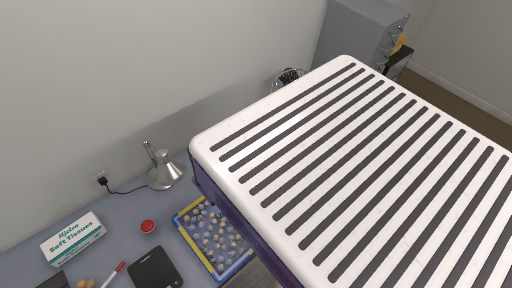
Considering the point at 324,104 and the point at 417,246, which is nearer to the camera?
the point at 417,246

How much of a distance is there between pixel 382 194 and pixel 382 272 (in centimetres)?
12.6

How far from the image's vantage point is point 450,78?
10.701 feet

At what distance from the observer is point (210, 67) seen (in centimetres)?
135.0

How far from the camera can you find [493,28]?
2734 millimetres

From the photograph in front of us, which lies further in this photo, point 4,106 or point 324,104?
point 4,106

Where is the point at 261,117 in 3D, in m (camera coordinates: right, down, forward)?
(0.011, -0.054, 0.539)

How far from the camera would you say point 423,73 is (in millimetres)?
3459

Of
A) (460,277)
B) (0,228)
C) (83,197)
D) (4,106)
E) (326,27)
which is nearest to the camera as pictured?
(460,277)

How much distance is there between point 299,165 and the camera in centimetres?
47.6

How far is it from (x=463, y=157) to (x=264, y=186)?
39.0cm

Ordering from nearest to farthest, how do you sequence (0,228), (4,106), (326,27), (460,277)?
(460,277) < (4,106) < (0,228) < (326,27)

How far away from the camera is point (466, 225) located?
42.6 cm

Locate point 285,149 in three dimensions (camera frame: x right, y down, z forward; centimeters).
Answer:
(5.5, 1.0, 49.3)

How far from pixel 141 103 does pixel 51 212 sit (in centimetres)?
68.2

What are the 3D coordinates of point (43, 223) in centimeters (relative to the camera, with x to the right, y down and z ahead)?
(-101.7, 38.0, 127.5)

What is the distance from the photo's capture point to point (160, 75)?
3.872 feet

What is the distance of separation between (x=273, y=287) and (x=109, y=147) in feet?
4.203

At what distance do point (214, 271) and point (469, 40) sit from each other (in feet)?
11.551

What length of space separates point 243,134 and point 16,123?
0.895 meters

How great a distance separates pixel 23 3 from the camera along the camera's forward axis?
2.400 feet

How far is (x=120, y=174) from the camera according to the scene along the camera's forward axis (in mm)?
1411

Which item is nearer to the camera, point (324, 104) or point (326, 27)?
point (324, 104)
